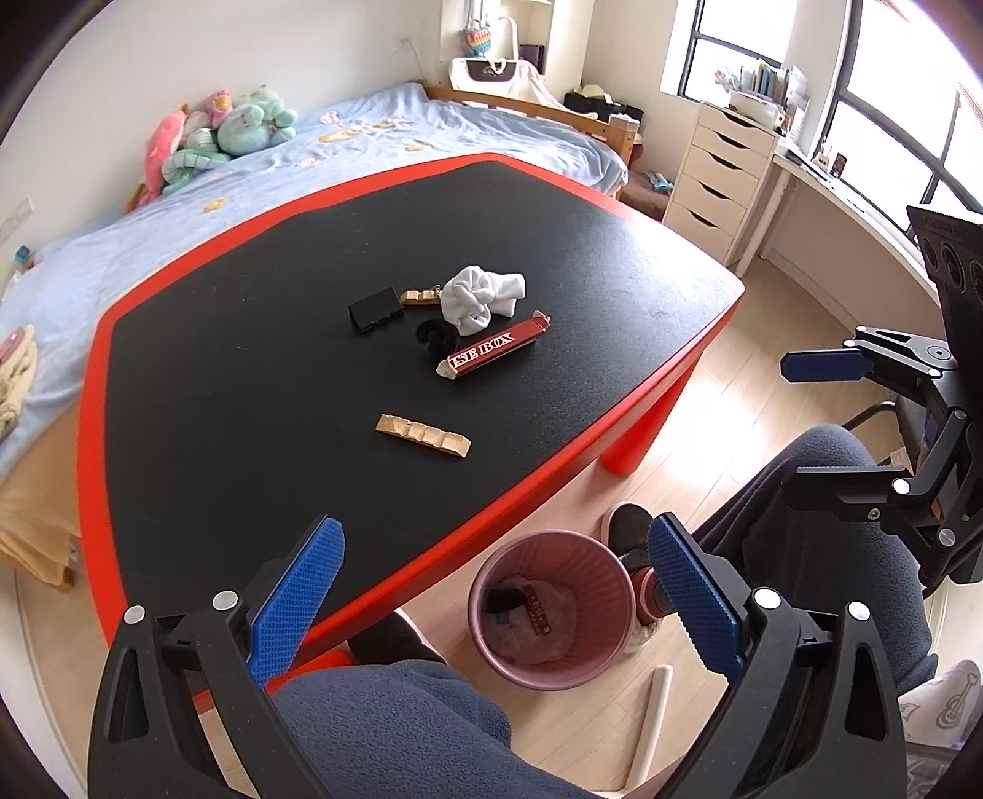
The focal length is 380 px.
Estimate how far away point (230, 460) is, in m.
0.206
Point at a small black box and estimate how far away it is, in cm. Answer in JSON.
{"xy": [373, 311], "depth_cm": 27.7}
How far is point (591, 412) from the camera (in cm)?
25.0
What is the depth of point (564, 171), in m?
0.742
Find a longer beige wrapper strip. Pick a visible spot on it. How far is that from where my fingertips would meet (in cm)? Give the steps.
Where the fingertips would meet: pixel (495, 514), depth ≈ 13.1 cm
Longer beige wrapper strip: pixel (422, 435), depth ≈ 22.5 cm
Ahead = object depth − fingertip depth = 22.5 − 13.1 = 9.4 cm
Right of the fingertips ≈ -4.4 cm
Down from the fingertips ≈ -2.3 cm
Straight-line distance = √(ahead² + right² + down²) = √(9.4² + (-4.4)² + (-2.3)²) = 10.6 cm
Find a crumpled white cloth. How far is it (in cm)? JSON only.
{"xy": [482, 295], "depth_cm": 26.4}
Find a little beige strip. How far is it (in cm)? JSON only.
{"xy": [420, 298], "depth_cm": 29.6}
